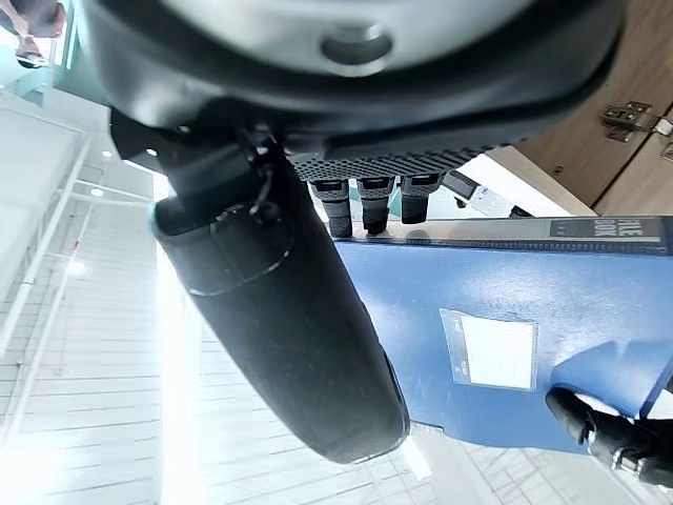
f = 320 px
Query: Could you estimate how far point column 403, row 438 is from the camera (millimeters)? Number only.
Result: 86
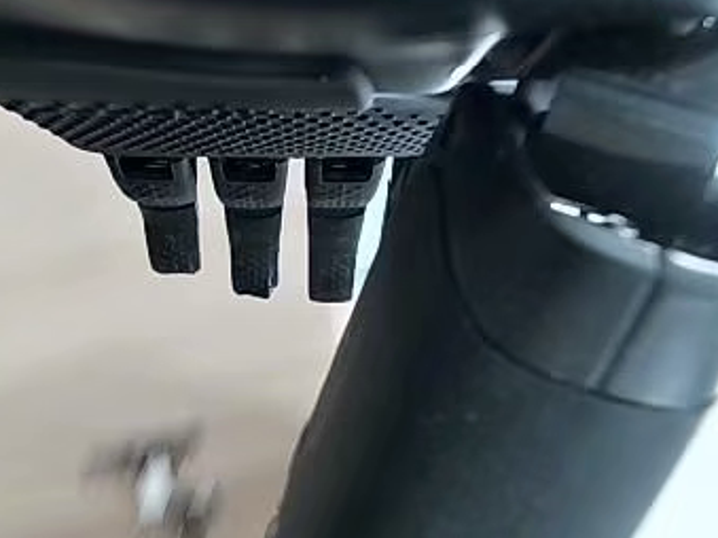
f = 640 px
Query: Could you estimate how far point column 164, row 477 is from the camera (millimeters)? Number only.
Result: 300
